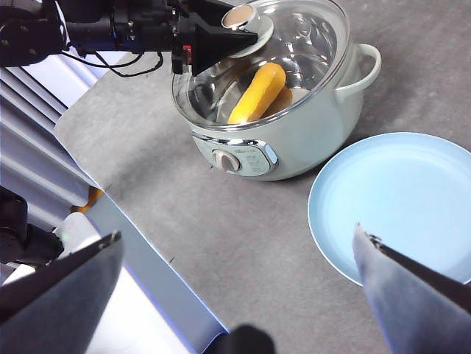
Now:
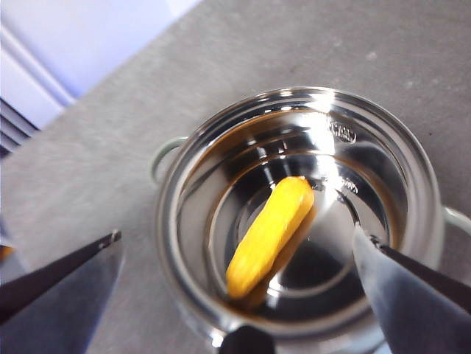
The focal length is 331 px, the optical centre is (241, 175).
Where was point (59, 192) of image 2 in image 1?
[107, 125]
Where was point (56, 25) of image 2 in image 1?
hidden
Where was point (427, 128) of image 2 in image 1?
[377, 33]
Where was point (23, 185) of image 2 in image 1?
[80, 126]
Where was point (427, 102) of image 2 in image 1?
[377, 15]
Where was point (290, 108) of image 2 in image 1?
[262, 11]
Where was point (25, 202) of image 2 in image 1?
[82, 136]
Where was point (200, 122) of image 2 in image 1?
hidden
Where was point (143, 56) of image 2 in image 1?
hidden
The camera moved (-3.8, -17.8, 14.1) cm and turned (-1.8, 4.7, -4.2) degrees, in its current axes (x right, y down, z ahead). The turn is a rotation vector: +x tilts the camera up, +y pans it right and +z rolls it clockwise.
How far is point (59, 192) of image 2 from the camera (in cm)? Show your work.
In image 1: (107, 125)
Lens distortion: small
Without the rotation = (107, 125) rotated by (1.8, -4.7, 4.2) degrees = (78, 101)
Disparity in y = 101 - 192 = -91 px
Pixels from centre = 101 - 175 = -74 px
Depth = (focal length * move down - pixels from centre * move ahead) / disparity = (331 * (-17.8) - (-74) * 14.1) / (-91) = (-5891.8 - (-1043.4)) / (-91) = -4848.4 / (-91) = 53.3 cm
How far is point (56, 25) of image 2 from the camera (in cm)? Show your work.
In image 1: hidden, so can't triangulate
Depth by eye ≈ 111.5 cm
